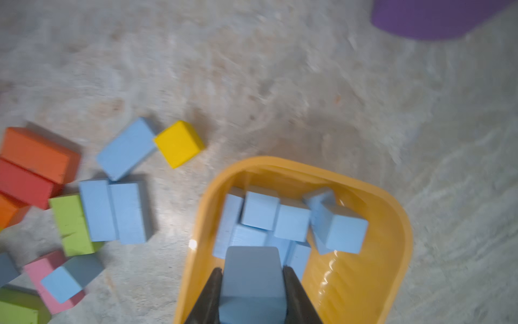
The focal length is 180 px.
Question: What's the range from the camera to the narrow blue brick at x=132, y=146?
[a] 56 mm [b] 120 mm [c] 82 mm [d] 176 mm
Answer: d

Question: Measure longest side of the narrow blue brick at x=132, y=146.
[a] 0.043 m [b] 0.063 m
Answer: b

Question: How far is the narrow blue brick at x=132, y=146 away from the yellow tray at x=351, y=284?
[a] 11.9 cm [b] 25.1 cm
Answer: b

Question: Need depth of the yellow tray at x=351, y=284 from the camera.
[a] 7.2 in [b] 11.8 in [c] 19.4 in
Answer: a

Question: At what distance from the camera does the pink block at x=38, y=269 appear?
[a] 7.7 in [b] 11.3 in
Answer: a

